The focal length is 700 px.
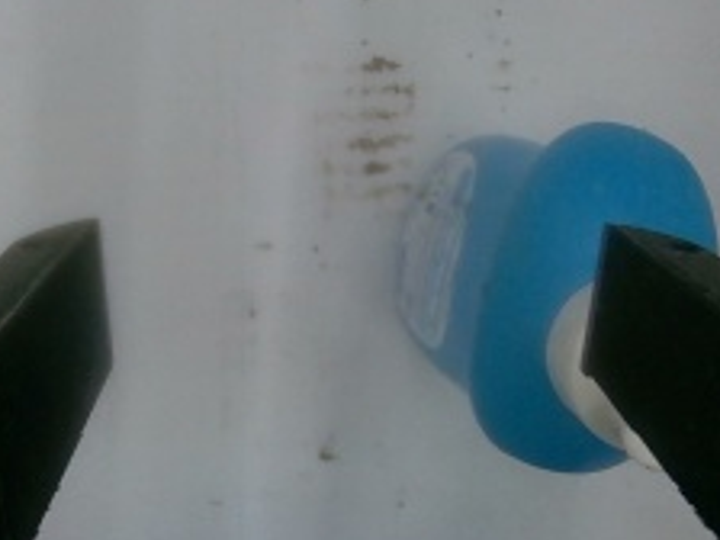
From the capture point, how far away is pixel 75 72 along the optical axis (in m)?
0.298

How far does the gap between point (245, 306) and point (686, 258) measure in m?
0.243

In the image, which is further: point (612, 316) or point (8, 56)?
point (8, 56)

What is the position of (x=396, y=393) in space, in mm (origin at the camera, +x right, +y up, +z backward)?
(16, -57, -330)

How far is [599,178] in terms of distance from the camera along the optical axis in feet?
0.525

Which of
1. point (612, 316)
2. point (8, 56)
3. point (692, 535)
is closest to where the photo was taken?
point (612, 316)

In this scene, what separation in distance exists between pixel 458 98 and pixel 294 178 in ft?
0.265

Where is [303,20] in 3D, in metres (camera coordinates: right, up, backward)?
(-0.025, 0.110, -0.303)

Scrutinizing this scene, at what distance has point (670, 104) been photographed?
32.0 cm

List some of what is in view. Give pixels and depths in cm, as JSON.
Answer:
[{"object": "bottle", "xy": [512, 323], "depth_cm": 15.7}]

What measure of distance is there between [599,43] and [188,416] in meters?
0.250

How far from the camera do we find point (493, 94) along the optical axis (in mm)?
314

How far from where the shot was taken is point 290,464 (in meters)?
0.331

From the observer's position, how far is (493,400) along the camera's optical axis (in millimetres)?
163

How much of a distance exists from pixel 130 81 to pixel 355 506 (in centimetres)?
22.3

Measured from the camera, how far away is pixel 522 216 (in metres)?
0.165

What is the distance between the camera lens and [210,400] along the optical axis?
0.324 meters

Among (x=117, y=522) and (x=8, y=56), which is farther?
(x=117, y=522)
